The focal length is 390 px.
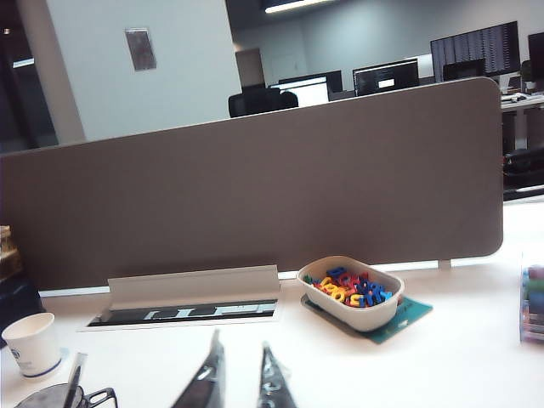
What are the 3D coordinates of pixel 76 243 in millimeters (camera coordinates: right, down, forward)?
(-441, 90, 853)

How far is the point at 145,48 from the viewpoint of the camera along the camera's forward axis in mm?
2180

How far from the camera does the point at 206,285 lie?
0.787 m

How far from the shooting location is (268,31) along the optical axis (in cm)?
482.2

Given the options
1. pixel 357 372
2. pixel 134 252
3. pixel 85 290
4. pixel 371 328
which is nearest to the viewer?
pixel 357 372

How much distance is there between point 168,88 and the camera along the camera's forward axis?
2281mm

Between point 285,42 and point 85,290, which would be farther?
point 285,42

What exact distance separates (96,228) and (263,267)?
1.225ft

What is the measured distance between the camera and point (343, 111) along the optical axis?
677 mm

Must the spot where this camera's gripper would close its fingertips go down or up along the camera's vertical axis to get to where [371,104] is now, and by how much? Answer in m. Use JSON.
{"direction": "up", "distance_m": 0.207}

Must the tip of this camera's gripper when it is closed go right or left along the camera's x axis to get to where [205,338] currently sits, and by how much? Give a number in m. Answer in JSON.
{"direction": "left", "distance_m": 0.111}

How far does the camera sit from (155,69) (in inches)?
87.62

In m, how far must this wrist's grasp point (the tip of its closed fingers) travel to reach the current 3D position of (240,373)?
0.500

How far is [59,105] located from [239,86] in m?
1.045

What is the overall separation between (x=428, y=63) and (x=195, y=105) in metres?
2.711

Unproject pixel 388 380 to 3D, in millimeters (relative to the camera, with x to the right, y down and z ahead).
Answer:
(141, 225, 491)

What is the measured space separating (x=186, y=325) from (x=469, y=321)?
467 millimetres

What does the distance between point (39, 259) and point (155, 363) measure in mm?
465

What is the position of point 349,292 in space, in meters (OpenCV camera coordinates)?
(0.119, 0.148, 0.635)

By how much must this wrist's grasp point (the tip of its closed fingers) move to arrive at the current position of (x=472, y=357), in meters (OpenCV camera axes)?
(0.263, 0.165, 0.411)

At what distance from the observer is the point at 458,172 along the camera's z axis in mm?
676

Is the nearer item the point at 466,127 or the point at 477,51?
the point at 466,127

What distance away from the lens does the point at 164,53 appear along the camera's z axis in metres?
2.239

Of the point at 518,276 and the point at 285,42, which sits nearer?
the point at 518,276

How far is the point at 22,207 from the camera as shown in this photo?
2.778 ft

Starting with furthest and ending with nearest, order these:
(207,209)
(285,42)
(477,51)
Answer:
(285,42), (477,51), (207,209)

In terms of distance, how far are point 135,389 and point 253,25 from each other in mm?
4933
